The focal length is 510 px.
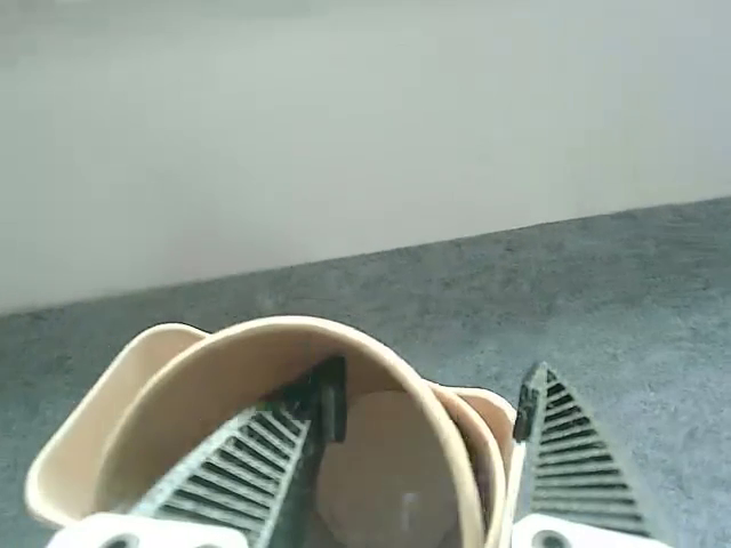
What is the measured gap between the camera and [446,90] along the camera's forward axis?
355 millimetres

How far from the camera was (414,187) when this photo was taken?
411 millimetres

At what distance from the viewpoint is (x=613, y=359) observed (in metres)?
0.35

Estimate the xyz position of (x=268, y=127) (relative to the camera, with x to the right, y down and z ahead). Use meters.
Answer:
(-0.077, -0.103, 0.360)

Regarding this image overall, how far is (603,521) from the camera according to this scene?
8.0cm

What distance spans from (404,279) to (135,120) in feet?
0.75

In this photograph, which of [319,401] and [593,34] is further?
[593,34]

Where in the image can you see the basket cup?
(377, 462)

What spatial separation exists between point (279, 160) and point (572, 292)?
0.24 meters

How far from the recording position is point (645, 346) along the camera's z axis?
0.36m

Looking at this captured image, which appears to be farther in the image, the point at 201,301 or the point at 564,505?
the point at 201,301

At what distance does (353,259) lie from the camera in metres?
0.45

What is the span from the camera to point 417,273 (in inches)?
16.96

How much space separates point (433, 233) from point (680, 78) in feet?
0.70

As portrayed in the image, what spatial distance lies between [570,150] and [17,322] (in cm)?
48.2

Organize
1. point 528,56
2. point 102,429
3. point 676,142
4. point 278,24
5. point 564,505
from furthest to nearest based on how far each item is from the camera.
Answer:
point 676,142 > point 528,56 > point 278,24 > point 102,429 > point 564,505

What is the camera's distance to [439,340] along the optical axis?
380 mm

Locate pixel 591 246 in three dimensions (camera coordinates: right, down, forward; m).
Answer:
(0.177, -0.024, 0.432)
